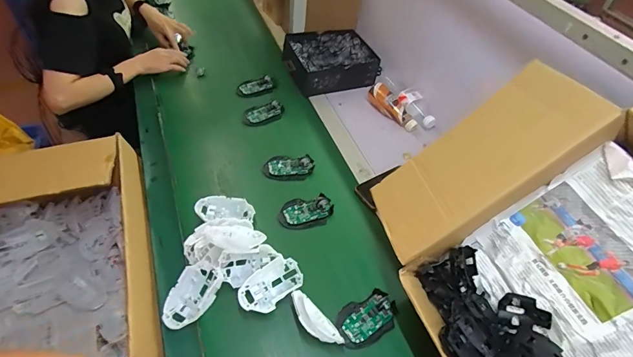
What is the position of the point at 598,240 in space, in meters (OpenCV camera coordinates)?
(0.377, 0.083, 0.491)

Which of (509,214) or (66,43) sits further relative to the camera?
(66,43)

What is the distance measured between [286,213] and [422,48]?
2.278 ft

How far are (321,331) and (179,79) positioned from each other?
0.783 meters

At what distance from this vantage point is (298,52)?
103.1cm

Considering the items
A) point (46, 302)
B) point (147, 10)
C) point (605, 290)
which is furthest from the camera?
point (147, 10)

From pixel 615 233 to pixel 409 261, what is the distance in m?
0.267

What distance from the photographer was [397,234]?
1.954ft

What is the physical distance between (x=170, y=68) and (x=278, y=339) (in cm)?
78.6

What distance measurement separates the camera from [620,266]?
1.524 feet

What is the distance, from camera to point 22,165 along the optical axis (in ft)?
2.202

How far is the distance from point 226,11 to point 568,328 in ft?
3.779

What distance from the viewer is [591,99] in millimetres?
466

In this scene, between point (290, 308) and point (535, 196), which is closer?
point (535, 196)

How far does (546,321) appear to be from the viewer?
1.622ft

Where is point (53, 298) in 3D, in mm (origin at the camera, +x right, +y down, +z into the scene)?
(-533, 243, 744)

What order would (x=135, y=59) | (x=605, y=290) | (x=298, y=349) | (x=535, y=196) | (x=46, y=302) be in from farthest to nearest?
1. (x=135, y=59)
2. (x=46, y=302)
3. (x=298, y=349)
4. (x=535, y=196)
5. (x=605, y=290)

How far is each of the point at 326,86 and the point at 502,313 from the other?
2.324ft

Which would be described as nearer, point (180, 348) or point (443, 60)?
point (180, 348)

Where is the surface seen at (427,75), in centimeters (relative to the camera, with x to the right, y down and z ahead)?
(32.1, -29.9, 106.5)

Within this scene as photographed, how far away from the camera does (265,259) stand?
66.5 cm

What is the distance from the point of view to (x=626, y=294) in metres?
0.452

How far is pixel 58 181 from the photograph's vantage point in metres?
0.640
